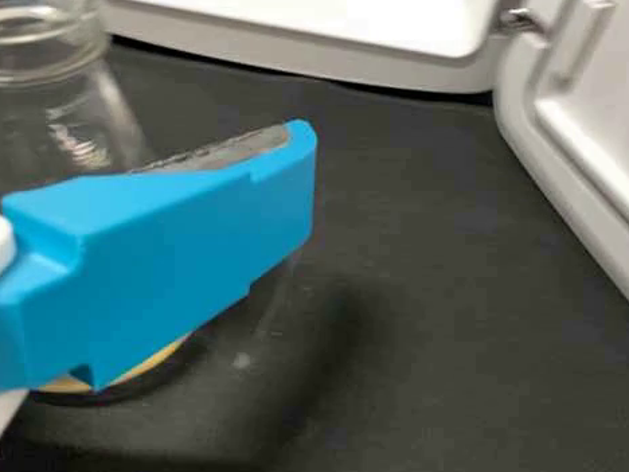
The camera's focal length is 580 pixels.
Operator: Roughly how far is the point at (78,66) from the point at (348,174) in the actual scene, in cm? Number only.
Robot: 16.6
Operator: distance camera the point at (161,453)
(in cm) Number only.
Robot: 18.4
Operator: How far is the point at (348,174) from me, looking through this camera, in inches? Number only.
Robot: 11.1
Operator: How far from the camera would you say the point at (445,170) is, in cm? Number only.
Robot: 29.2
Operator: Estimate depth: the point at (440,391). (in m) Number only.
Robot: 0.208
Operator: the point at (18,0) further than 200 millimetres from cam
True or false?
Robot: False.
